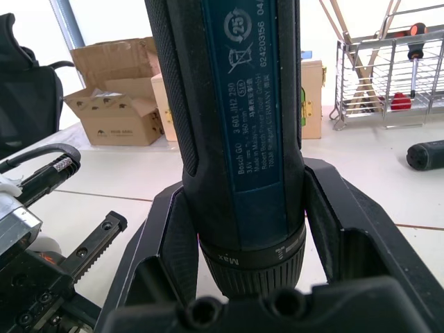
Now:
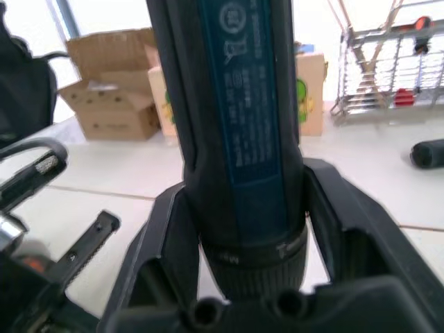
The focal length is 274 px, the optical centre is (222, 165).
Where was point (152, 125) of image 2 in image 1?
[155, 130]
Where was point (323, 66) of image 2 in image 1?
[321, 72]
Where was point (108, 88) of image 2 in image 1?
[113, 95]
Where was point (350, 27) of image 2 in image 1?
[347, 33]
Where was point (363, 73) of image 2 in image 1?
[360, 78]
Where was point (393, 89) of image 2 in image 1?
[389, 93]
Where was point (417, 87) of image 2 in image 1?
[414, 91]
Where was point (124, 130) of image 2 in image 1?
[128, 136]
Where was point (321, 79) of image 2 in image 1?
[320, 84]
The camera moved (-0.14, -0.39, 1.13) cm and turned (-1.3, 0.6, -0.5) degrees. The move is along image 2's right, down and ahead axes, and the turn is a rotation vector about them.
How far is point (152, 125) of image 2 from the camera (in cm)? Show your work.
Same point in image 1: (155, 130)
Lens distortion: small
Without the rotation = (155, 130) rotated by (1.3, -0.6, 0.5) degrees = (152, 123)
Parallax in y = 123 - 125 = -2 px, too small to triangulate
Depth by eye: about 53.8 cm
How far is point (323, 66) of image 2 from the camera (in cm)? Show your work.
Same point in image 1: (321, 72)
Lens distortion: small
Without the rotation = (321, 72) rotated by (1.3, -0.6, 0.5) degrees = (319, 66)
Parallax in x = 319 - 323 = -4 px, too small to triangulate
Depth by eye: about 40.1 cm
